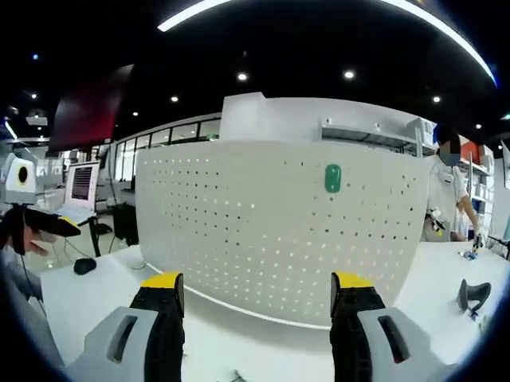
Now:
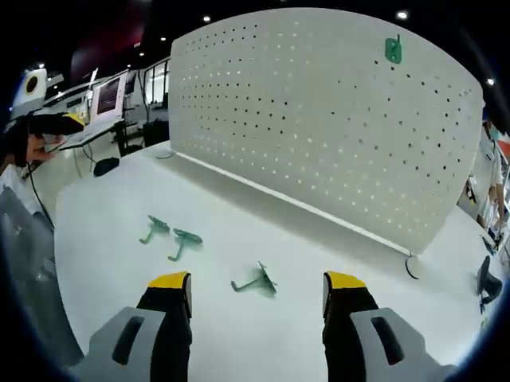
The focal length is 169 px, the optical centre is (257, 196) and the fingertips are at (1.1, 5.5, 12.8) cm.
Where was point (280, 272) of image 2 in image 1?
[251, 372]
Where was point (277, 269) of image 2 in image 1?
[248, 370]
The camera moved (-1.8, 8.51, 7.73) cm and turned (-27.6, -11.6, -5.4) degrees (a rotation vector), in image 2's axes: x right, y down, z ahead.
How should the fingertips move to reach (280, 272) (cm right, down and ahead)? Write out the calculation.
In image 1: (251, 372)
Lens distortion: too large to triangulate
Estimated depth ~ 19.5 cm
Right of the camera ~ 2.9 cm
Down from the camera ~ 9.5 cm
Offset = (right, down, depth) - fingertips = (2.9, 9.5, 19.5) - (1.1, 5.5, 12.8) = (1.8, 4.0, 6.7) cm
Would closing now pinch that exact spot? no
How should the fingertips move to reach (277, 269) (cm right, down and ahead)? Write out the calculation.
In image 1: (248, 370)
Lens distortion: too large to triangulate
Estimated depth ~ 19.8 cm
Right of the camera ~ 2.6 cm
Down from the camera ~ 9.3 cm
Offset = (right, down, depth) - fingertips = (2.6, 9.3, 19.8) - (1.1, 5.5, 12.8) = (1.5, 3.8, 7.0) cm
Would closing now pinch that exact spot? no
